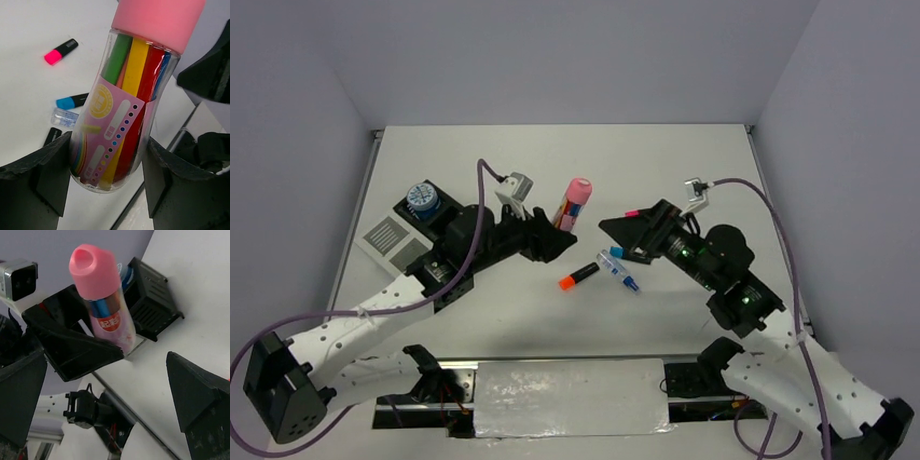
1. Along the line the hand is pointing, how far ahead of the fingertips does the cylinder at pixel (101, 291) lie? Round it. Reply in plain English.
Ignoring sideways offset, the cylinder at pixel (101, 291) is ahead of the fingertips along the gripper's axis by 0.07 m.
